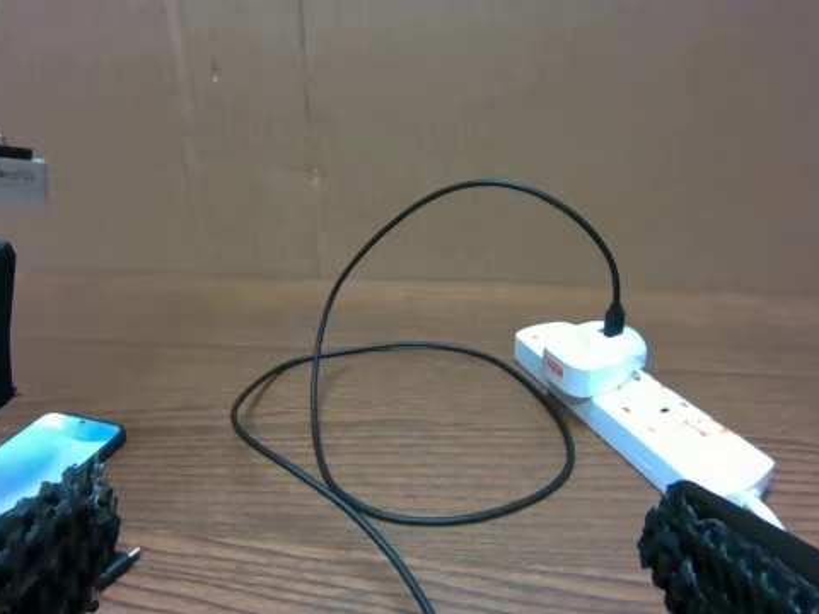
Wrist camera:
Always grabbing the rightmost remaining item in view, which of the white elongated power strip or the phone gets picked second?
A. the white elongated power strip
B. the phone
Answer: B
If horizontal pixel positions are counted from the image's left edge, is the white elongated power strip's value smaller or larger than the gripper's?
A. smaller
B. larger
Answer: B
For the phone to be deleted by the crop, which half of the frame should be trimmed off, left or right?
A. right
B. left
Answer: B
